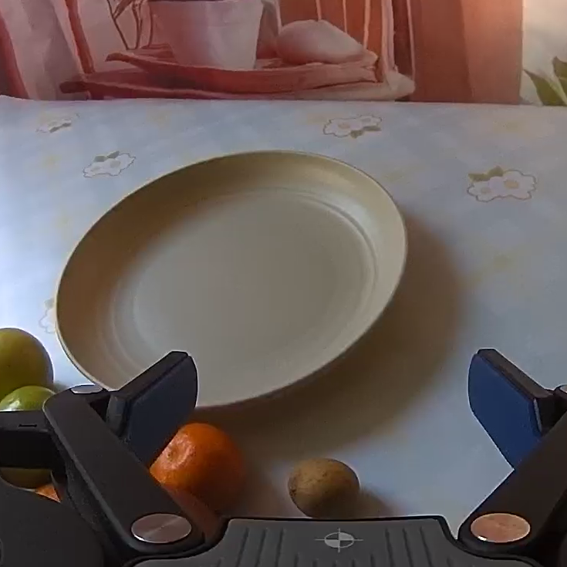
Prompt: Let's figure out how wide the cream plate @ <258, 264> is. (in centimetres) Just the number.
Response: 19.1

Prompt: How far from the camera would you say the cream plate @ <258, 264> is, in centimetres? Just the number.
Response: 32.4

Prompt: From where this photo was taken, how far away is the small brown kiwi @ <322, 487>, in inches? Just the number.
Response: 7.9

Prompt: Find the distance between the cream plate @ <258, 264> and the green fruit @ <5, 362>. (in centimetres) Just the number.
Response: 14.9

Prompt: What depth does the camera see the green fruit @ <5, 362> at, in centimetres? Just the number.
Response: 24.1

